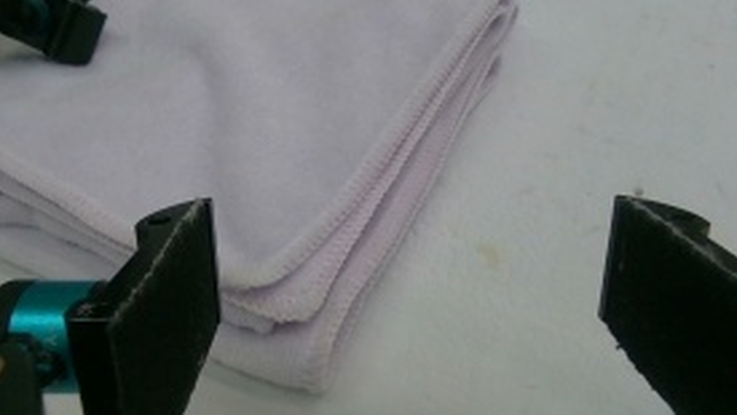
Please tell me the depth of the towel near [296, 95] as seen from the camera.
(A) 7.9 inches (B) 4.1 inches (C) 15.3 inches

A

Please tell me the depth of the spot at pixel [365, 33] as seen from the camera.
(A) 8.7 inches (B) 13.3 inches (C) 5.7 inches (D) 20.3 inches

A

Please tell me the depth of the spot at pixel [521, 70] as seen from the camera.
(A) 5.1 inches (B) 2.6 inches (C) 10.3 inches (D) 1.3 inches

C

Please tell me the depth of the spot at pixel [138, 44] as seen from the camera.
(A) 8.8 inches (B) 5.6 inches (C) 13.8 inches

A

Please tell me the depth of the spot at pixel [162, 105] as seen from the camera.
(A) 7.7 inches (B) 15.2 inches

A

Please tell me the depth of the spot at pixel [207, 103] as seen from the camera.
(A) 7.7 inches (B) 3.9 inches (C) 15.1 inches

A

